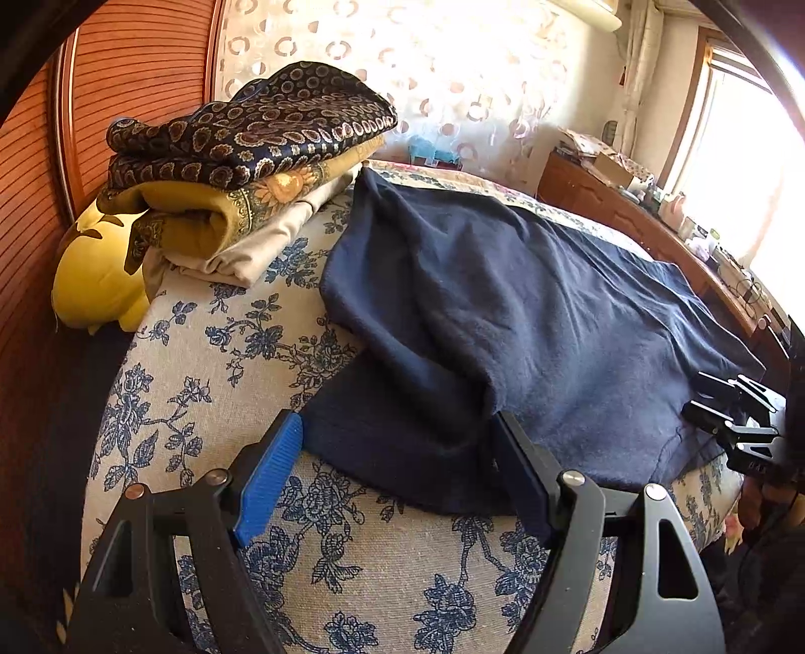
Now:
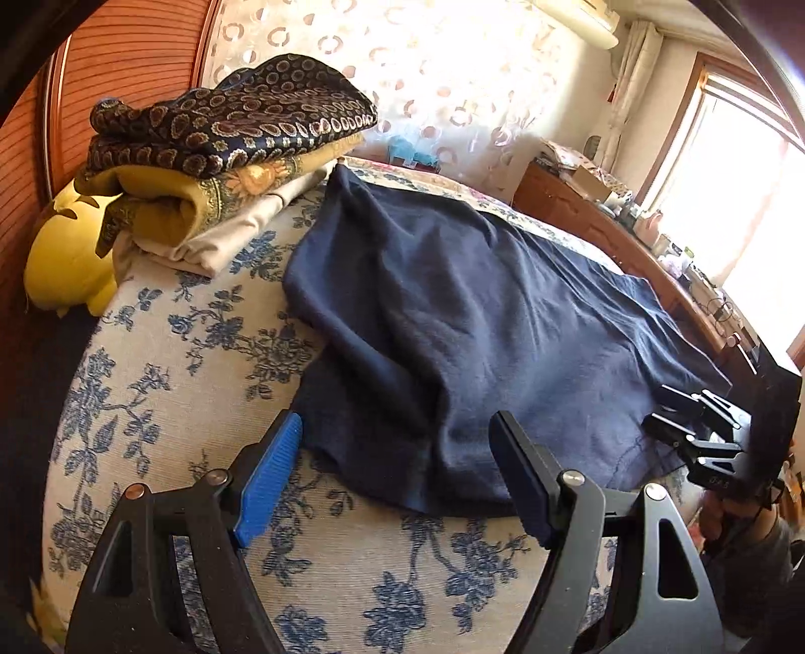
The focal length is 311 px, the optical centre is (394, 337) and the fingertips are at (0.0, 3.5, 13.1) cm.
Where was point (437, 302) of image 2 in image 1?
[477, 299]
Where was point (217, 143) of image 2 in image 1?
[242, 154]
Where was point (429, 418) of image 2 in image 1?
[473, 417]
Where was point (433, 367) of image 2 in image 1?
[479, 365]
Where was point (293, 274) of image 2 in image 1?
[329, 280]
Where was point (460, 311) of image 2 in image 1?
[499, 307]
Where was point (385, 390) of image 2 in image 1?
[424, 392]
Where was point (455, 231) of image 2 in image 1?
[487, 227]
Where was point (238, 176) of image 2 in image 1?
[266, 185]
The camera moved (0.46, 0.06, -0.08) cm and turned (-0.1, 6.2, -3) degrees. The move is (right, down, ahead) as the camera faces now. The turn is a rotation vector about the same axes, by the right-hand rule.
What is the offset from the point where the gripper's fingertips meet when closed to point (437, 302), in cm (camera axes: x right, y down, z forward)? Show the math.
Match in image 1: (477, 299)
Lens distortion: small
Without the rotation = (477, 299) rotated by (0.1, -6.2, 3) degrees = (444, 303)
Shift in x = 444 - 437 = 7 px, too small to triangulate
Depth by eye ~ 17.7 cm
Right of the camera = (x - centre x) * depth / focal length = (437 - 394) * 17.7 / 311 = 2.4 cm
Down from the camera = (y - centre y) * depth / focal length = (302 - 337) * 17.7 / 311 = -2.0 cm
Offset = (right, down, depth) - fingertips = (2.4, -2.0, 17.7) - (0.0, 3.5, 13.1) = (2.4, -5.5, 4.6) cm
Between the fingers? no
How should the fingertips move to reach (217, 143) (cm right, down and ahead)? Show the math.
Match in image 1: (242, 154)
Lens distortion: too large to triangulate
Depth by eye ~ 11.5 cm
Right of the camera ~ -9.0 cm
Down from the camera ~ -9.8 cm
Offset = (right, down, depth) - fingertips = (-9.0, -9.8, 11.5) - (0.0, 3.5, 13.1) = (-9.0, -13.3, -1.6) cm
Between the fingers? no
